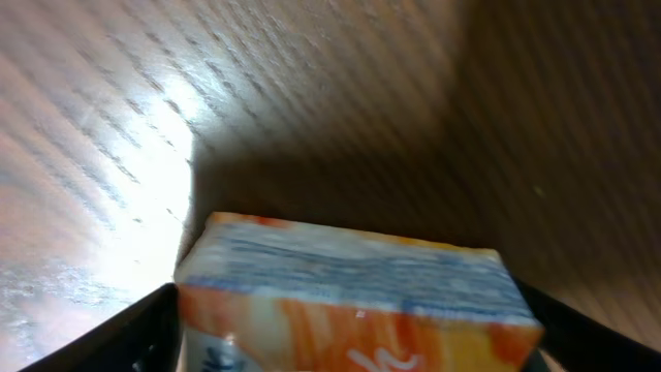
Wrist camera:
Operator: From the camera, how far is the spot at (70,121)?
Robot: ~7.9 centimetres
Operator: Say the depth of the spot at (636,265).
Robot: ~9.1 centimetres
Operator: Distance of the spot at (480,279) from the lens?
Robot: ~7.5 centimetres
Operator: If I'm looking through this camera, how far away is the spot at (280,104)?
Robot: ~7.6 centimetres
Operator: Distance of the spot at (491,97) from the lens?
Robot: ~7.4 centimetres
